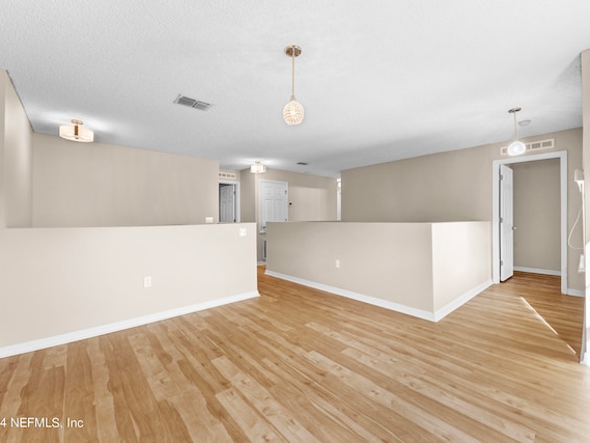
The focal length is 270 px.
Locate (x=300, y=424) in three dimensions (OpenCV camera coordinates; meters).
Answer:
(0.03, 1.17, 1.55)

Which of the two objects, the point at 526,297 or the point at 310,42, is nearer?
the point at 310,42

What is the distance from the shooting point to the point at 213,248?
145 inches

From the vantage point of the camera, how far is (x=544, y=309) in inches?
132

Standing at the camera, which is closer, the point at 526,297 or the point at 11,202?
the point at 11,202

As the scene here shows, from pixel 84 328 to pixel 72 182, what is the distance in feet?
8.97

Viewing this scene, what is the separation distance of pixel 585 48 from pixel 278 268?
4.79 metres

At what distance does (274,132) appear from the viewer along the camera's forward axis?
4.10 meters

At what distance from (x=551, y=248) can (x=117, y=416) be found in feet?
23.9

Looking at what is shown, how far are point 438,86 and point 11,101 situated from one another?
4.17 m

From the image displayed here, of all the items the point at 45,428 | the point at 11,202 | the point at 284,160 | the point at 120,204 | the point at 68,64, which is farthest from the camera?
the point at 284,160

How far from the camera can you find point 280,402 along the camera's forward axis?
1740 mm

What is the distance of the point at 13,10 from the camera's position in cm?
171

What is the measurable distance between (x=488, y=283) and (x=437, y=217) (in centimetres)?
145

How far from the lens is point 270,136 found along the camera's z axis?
4303mm

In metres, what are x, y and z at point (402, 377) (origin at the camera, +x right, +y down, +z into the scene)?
(0.81, 1.16, 1.99)

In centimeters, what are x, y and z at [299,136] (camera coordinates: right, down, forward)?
(7, -137, 432)

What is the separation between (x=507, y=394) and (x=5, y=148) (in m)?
4.48

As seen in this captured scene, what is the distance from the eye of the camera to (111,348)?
2526 mm

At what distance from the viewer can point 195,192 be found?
222 inches

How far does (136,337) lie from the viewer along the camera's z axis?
2.74 meters

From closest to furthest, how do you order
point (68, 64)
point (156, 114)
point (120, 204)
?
point (68, 64) < point (156, 114) < point (120, 204)
